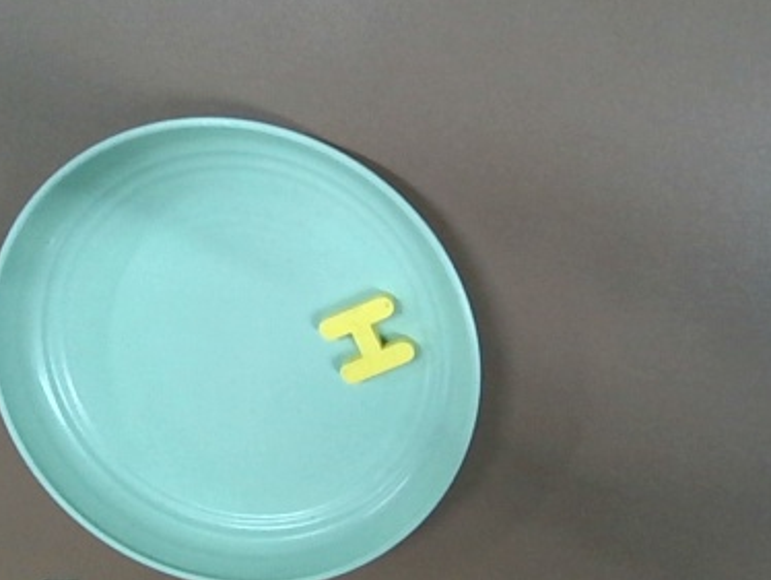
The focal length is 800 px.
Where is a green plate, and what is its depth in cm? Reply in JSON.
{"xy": [178, 399], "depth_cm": 34.7}
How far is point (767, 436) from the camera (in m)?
0.329
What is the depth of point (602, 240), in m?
0.310
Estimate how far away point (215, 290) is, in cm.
32.9
